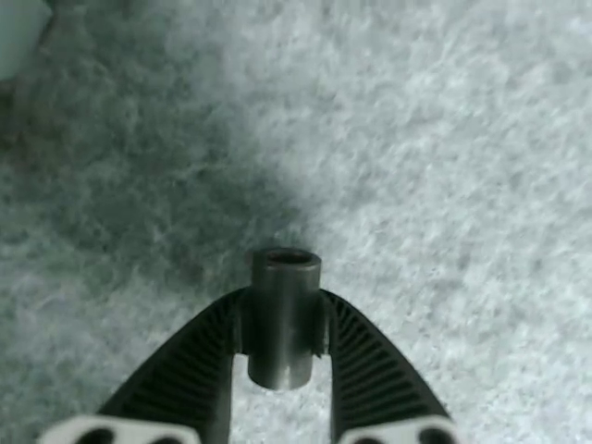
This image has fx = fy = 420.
[request] 55 mm: is the short dark sleeve wider than that? Write 1 for yes and 0 for no.
[reply] 0
[request] Determine the length of the short dark sleeve. In mm, please.
[reply] 36 mm.
